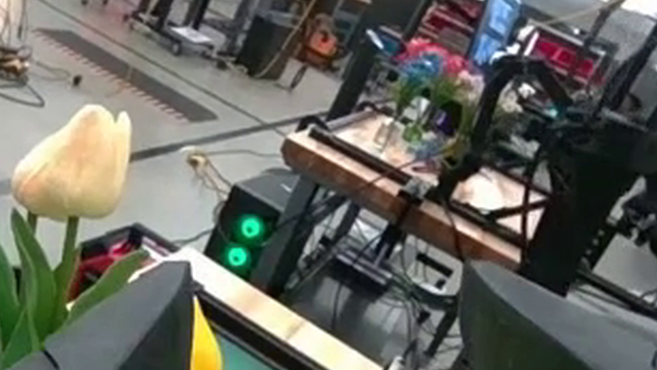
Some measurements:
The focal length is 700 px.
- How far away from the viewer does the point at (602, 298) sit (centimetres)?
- 181.1 centimetres
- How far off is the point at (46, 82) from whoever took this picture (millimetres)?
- 3938 millimetres
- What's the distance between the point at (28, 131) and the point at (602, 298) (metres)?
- 2.659 metres
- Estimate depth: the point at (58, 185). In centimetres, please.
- 27.3 centimetres
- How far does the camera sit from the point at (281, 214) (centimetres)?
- 207.5 centimetres
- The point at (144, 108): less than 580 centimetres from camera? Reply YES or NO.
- YES
